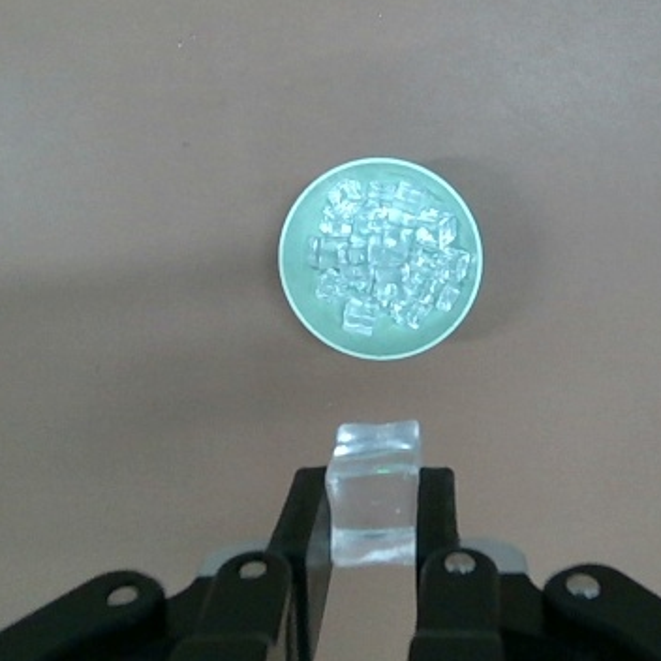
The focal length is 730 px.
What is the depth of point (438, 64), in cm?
51.1
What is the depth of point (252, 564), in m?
0.117
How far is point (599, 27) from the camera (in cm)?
50.3
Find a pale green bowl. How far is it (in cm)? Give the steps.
Location: (393, 342)
Opposite edges: (278, 259), (481, 259)
Span in pixels = 481 − 278 = 203 px
True span ≈ 13.6 cm
Distance from the camera = focal length × true span / span in pixels = 730 × 13.6 / 203 = 48.9 cm
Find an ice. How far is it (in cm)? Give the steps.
Location: (372, 476)
Opposite edges: (327, 493), (417, 493)
Span in pixels = 417 − 327 = 90 px
True span ≈ 1.8 cm
Distance from the camera = focal length × true span / span in pixels = 730 × 1.8 / 90 = 14.6 cm
